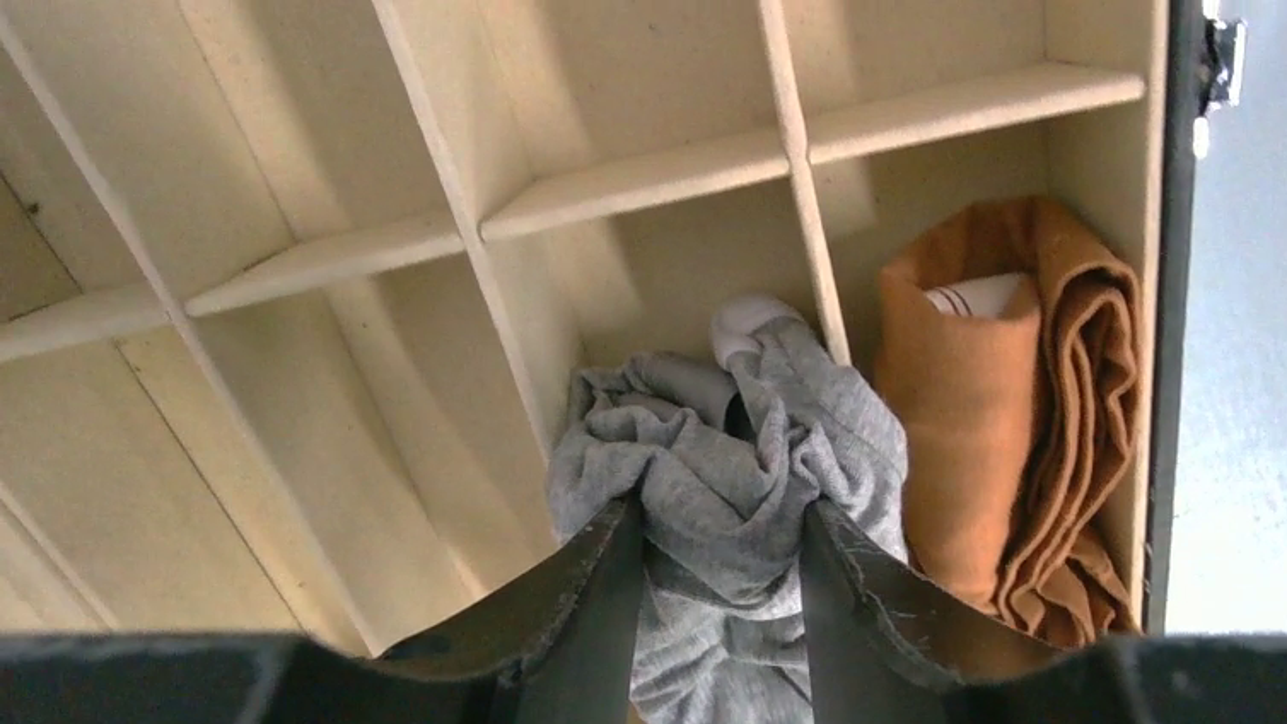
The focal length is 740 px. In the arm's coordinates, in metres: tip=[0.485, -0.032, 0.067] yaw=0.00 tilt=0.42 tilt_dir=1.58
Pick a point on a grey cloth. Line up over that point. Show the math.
Grey cloth: pixel (731, 487)
Where the gripper would land: (721, 504)
Error right in the image ≈ 0.002 m
Error up in the image ≈ 0.012 m
Image right, in the arm's axes = (cos(yaw), sin(yaw)) = (cos(0.00), sin(0.00)) = (1.000, 0.000)
Image up, in the arm's axes = (-sin(yaw), cos(yaw)) = (0.000, 1.000)
Move = error right × image right + error up × image up = 0.002 × (1.000, 0.000) + 0.012 × (0.000, 1.000) = (0.002, 0.012) m
Goal = tip + move = (0.485, -0.032) + (0.002, 0.012) = (0.487, -0.020) m
Distance to move = √(0.002² + 0.012²) = 0.012 m
Already lined up (within 0.02 m)? 0.012 < 0.02, so yes
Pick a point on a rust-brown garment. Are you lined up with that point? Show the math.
Rust-brown garment: pixel (1013, 388)
Where the gripper would land: (721, 504)
Error right in the image ≈ 0.053 m
Error up in the image ≈ 0.028 m
Image right, in the arm's axes = (cos(yaw), sin(yaw)) = (cos(0.00), sin(0.00)) = (1.000, 0.000)
Image up, in the arm's axes = (-sin(yaw), cos(yaw)) = (0.000, 1.000)
Move = error right × image right + error up × image up = 0.053 × (1.000, 0.000) + 0.028 × (0.000, 1.000) = (0.053, 0.028) m
Goal = tip + move = (0.485, -0.032) + (0.053, 0.028) = (0.538, -0.004) m
Distance to move = √(0.053² + 0.028²) = 0.060 m
Lined up (within 0.02 m)? 0.060 ≥ 0.02, so no
